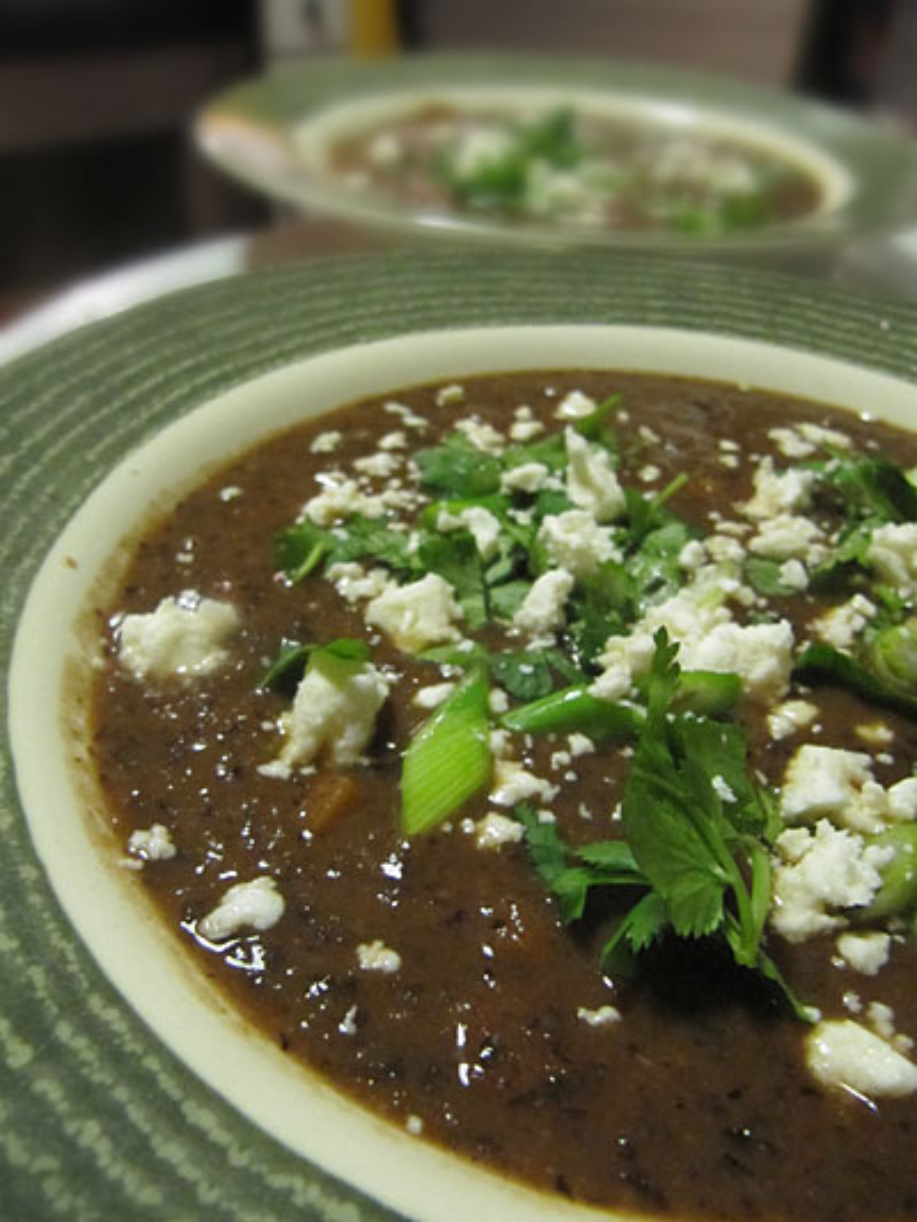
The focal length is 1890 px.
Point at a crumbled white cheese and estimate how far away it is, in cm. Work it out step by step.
Position in the image: (328, 716)
Edges: (276, 776), (372, 666)
Size in the image = √((372 − 276)² + (776 − 666)²) = 146 px
True size ≈ 2.2 cm
Depth = focal length × true size / size in the image = 1890 × 2.2 / 146 = 28.5 cm
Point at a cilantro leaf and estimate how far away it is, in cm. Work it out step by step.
Position in the image: (459, 468)
Edges: (416, 459), (498, 478)
Size in the image = √((498 − 416)² + (478 − 459)²) = 84 px
True size ≈ 1.6 cm
Depth = focal length × true size / size in the image = 1890 × 1.6 / 84 = 36.0 cm
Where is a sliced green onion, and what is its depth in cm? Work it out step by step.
Position in the image: (448, 757)
Edges: (411, 835), (484, 670)
Size in the image = √((484 − 411)² + (835 − 670)²) = 180 px
True size ≈ 2.7 cm
Depth = focal length × true size / size in the image = 1890 × 2.7 / 180 = 28.4 cm
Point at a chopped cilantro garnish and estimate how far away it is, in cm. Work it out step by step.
Position in the image: (682, 837)
Edges: (659, 636), (691, 934)
Size in the image = √((691 − 659)² + (934 − 636)²) = 300 px
True size ≈ 4.2 cm
Depth = focal length × true size / size in the image = 1890 × 4.2 / 300 = 26.5 cm
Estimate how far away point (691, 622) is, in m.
0.31
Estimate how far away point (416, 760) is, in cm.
28.8
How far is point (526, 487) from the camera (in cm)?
34.7
